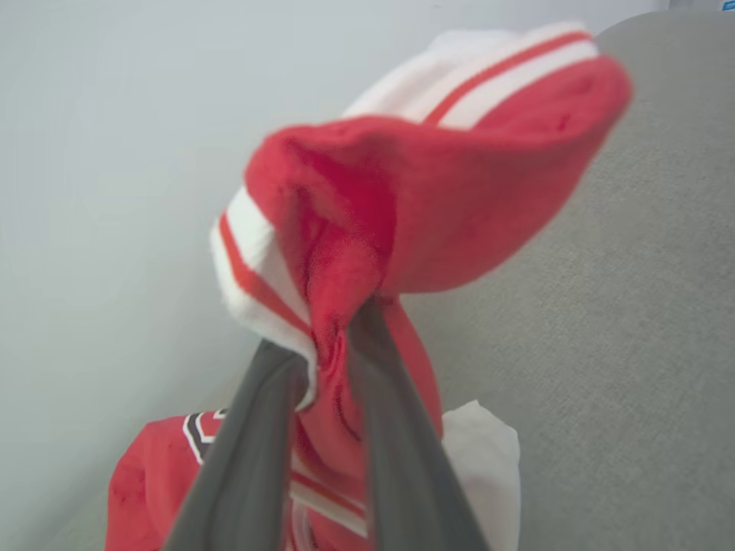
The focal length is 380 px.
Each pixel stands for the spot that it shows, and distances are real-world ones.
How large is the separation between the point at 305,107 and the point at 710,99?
405mm

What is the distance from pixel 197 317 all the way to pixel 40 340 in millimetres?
160

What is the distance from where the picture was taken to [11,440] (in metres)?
0.39

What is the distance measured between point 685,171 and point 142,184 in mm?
481

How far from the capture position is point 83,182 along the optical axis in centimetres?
30.8

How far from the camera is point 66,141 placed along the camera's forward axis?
28.5 cm

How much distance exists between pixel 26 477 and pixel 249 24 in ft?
1.92

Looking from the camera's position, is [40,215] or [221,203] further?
[221,203]

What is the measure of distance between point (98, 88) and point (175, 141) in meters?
0.07

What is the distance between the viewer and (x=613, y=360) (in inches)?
9.65

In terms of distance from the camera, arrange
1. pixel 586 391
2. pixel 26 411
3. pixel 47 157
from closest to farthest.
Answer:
pixel 586 391 < pixel 47 157 < pixel 26 411

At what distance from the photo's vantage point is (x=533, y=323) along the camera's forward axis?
0.28m

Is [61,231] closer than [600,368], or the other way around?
[600,368]

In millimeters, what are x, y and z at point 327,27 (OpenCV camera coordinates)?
(-41, -256, 373)

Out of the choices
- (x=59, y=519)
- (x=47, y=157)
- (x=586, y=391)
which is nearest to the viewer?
(x=586, y=391)

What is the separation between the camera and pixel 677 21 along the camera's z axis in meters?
0.48

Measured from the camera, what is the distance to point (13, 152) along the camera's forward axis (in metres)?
0.27

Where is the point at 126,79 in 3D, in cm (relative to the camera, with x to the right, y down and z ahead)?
(-20.1, -16.4, 28.9)

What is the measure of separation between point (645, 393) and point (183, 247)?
417mm

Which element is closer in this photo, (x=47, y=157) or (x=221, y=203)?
(x=47, y=157)

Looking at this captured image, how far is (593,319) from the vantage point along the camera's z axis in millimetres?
264

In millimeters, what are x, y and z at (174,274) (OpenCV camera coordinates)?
(-219, -1, 409)

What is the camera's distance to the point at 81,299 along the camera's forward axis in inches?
14.09
